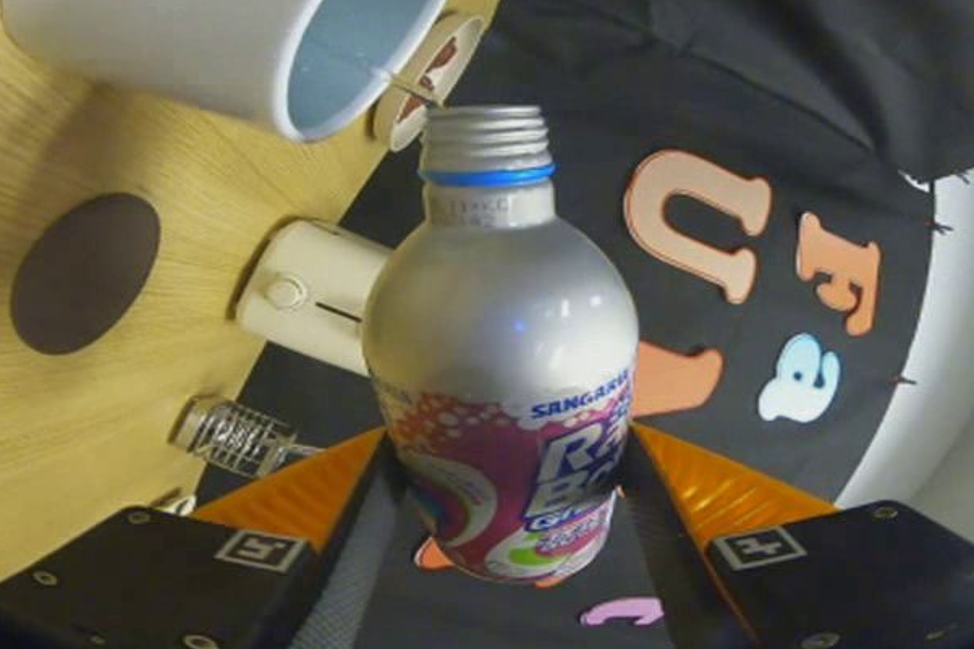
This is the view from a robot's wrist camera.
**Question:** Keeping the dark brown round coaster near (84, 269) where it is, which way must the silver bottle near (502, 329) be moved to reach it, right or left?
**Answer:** Left.

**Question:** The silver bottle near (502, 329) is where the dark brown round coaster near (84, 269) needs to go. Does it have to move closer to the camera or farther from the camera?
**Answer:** Closer.

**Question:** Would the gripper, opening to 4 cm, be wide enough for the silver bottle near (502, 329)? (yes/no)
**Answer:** No.

